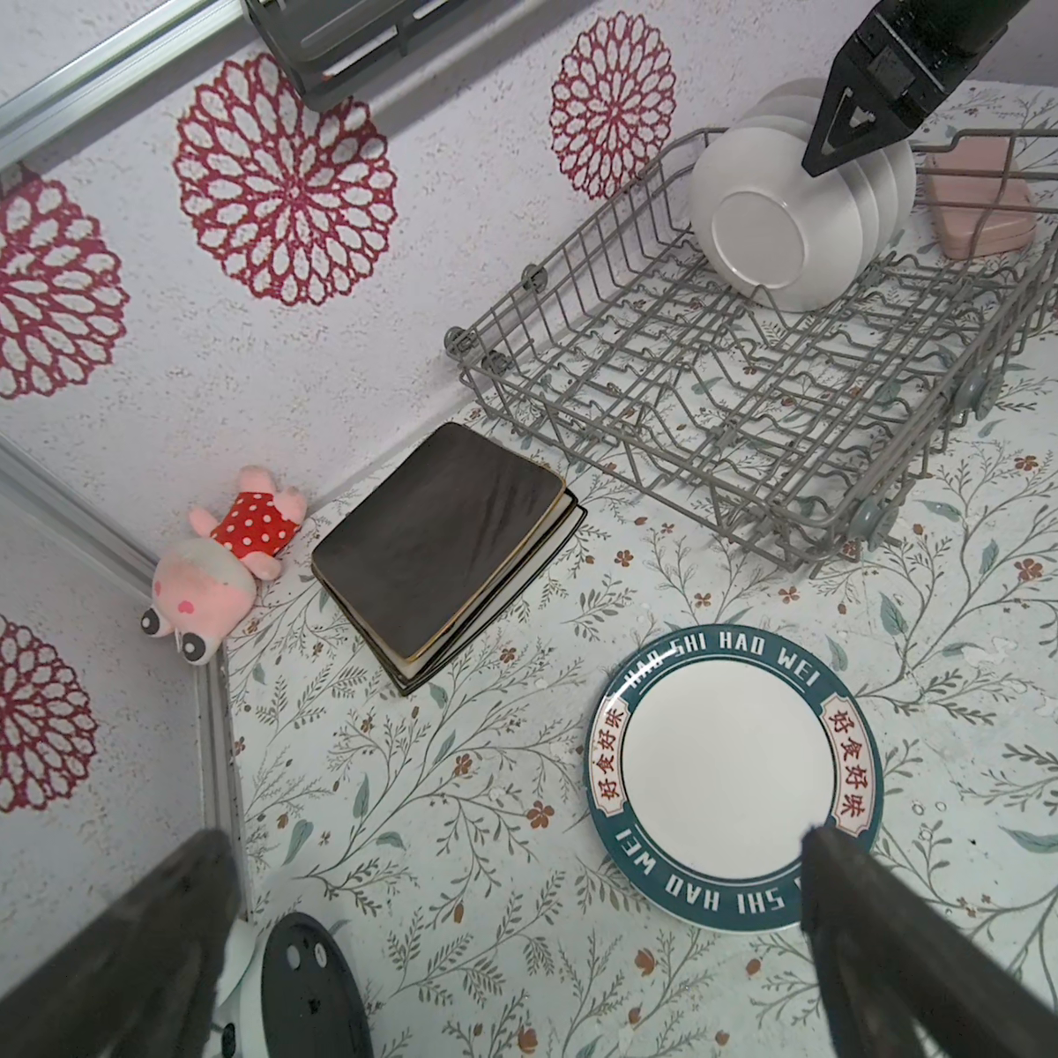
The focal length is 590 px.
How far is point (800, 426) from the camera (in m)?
0.531
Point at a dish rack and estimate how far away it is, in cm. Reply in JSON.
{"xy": [778, 420], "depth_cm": 54.2}
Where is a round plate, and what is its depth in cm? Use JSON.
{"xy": [730, 740], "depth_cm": 39.1}
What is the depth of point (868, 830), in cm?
32.9
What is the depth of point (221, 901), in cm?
8.1
